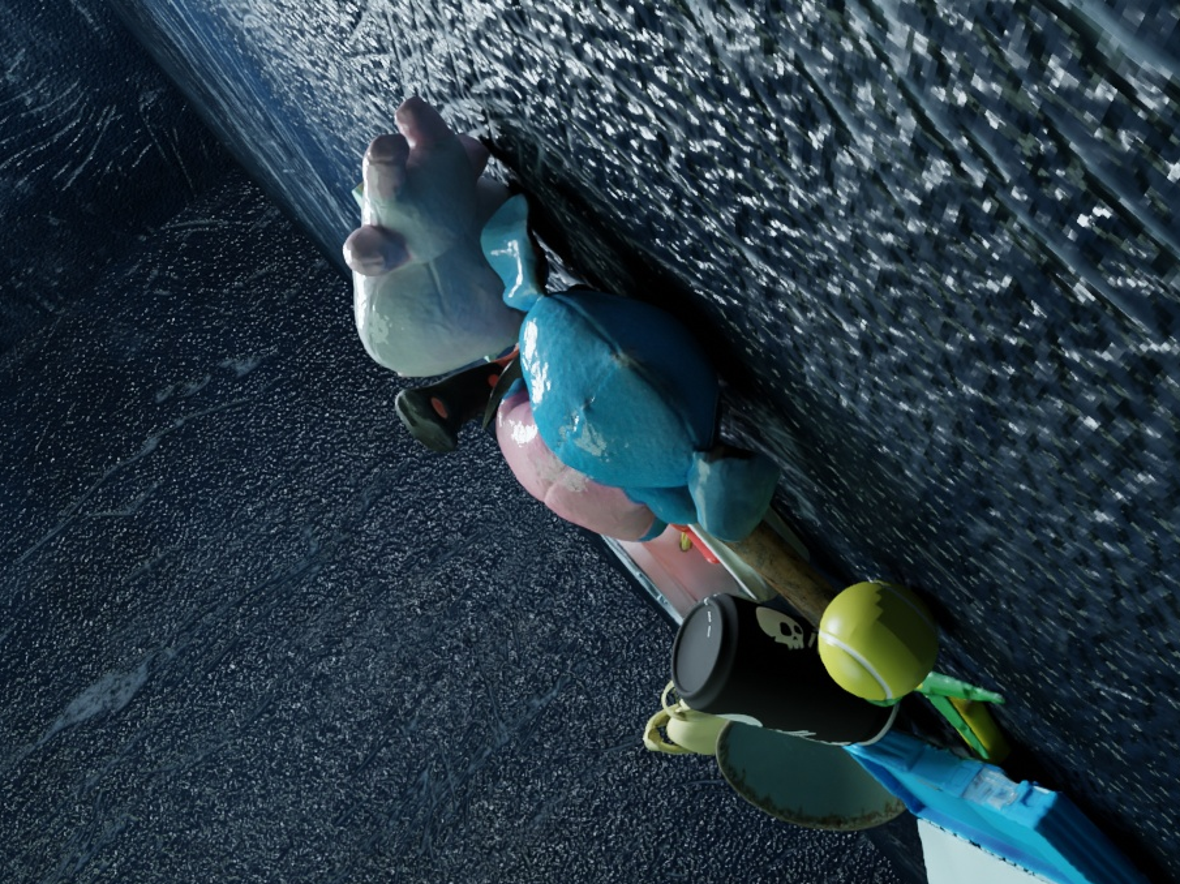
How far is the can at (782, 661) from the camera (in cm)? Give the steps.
Opposite edges: (672, 655), (893, 710)
Real size ~ 15.6 cm
Apparent size = sqrt((893 - 672)**2 + (710 - 655)**2) = 228 px
Focal length ~ 1200 px
Depth = focal length * real size / apparent size = 1200 * 15.6 / 228 = 82.1 cm
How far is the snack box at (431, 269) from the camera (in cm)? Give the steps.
Opposite edges: (424, 174), (424, 377)
Real size ~ 18.9 cm
Apparent size = 377 - 174 = 203 px
Depth = focal length * real size / apparent size = 1200 * 18.9 / 203 = 111.7 cm
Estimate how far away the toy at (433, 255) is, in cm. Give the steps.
Opposite edges: (413, 98), (442, 374)
Real size ~ 16.4 cm
Apparent size = sqrt((442 - 413)**2 + (374 - 98)**2) = 278 px
Depth = focal length * real size / apparent size = 1200 * 16.4 / 278 = 70.8 cm
